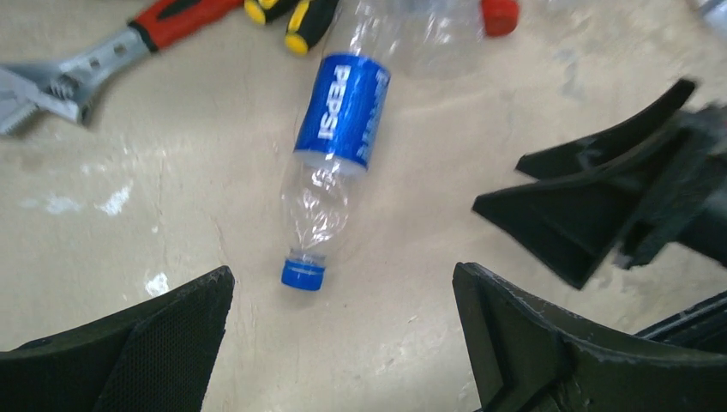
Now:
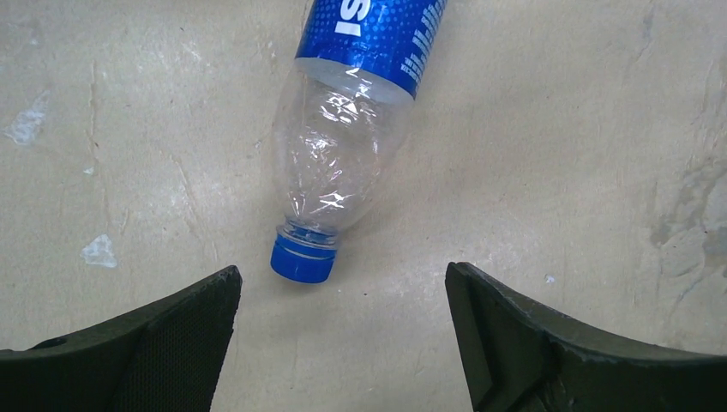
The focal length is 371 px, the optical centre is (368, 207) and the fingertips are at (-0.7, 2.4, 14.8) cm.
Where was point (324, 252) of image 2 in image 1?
[316, 269]
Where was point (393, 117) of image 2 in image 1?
[355, 182]
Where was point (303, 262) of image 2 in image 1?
[302, 275]
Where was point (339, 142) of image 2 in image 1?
[322, 198]
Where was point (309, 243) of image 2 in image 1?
[307, 263]
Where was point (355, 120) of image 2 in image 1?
[332, 185]
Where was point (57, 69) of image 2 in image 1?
[138, 166]
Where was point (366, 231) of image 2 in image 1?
[343, 261]
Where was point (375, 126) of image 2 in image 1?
[344, 188]
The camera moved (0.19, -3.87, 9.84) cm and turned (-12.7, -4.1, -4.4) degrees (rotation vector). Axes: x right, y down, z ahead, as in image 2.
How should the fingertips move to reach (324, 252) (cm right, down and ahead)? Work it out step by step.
In image 1: (316, 269)
Lens distortion: small
Without the rotation = (316, 269) rotated by (12.7, 4.1, 4.4) degrees = (342, 183)
Parallax in y = 183 − 252 = -69 px
Pixels from centre = 183 − 207 = -24 px
Depth = (focal length × move down − pixels from centre × move ahead) ÷ parallax = (371 × (-3.87) − (-24) × 9.84) ÷ (-69) = (-1435.77 − (-236.16)) ÷ (-69) = -1199.61 ÷ (-69) = 17.4 cm
Right of the camera = (x − centre x) × depth ÷ focal length = (324 − 368) × 17.4 ÷ 371 = -2.1 cm
Down from the camera = (y − centre y) × depth ÷ focal length = (252 − 207) × 17.4 ÷ 371 = 2.1 cm
Offset = (right, down, depth) − fingertips = (-2.1, 2.1, 17.4) − (-0.7, 2.4, 14.8) = (-1.4, -0.3, 2.6) cm
Would the fingertips close on that exact spot? no
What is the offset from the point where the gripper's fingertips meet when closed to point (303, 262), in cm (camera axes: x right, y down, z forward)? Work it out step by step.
In image 1: (302, 275)
Lens distortion: small
Without the rotation = (302, 275) rotated by (12.7, 4.1, 4.4) degrees = (328, 188)
Parallax in y = 188 − 262 = -74 px
Pixels from centre = 188 − 207 = -19 px
Depth = (focal length × move down − pixels from centre × move ahead) ÷ parallax = (371 × (-3.87) − (-19) × 9.84) ÷ (-74) = (-1435.77 − (-186.96)) ÷ (-74) = -1248.81 ÷ (-74) = 16.9 cm
Right of the camera = (x − centre x) × depth ÷ focal length = (303 − 368) × 16.9 ÷ 371 = -3.0 cm
Down from the camera = (y − centre y) × depth ÷ focal length = (262 − 207) × 16.9 ÷ 371 = 2.5 cm
Offset = (right, down, depth) − fingertips = (-3.0, 2.5, 16.9) − (-0.7, 2.4, 14.8) = (-2.3, 0.1, 2.1) cm
Would the fingertips close on that exact spot? maybe
